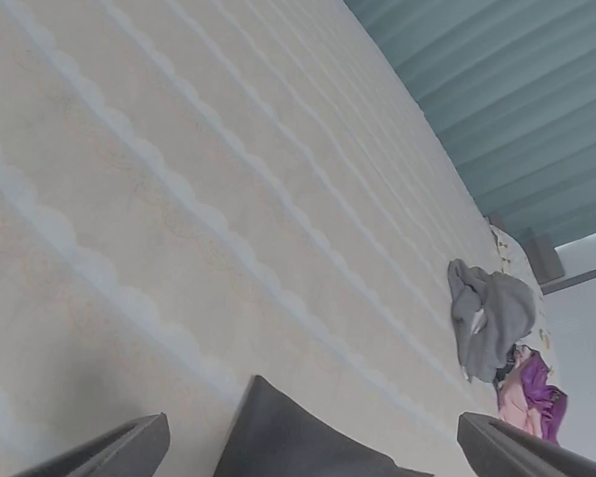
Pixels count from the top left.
Tell me whether point (399,0) is closer to the camera than point (216,412). Answer in JSON.
Answer:
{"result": false}
From the camera, how far is point (296,463) in meters? Answer in JSON.
Answer:
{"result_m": 0.154}
So how far away from us is point (199,108) in this picture in meters? Answer in JSON.
Answer:
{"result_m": 0.236}
Depth reading at point (329,56) in meters? Answer in JSON.
Answer:
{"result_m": 0.526}
Estimate the real-world distance between point (329,56) and point (269,157). Measure in meters. Answer in JSON.
Answer:
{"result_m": 0.365}
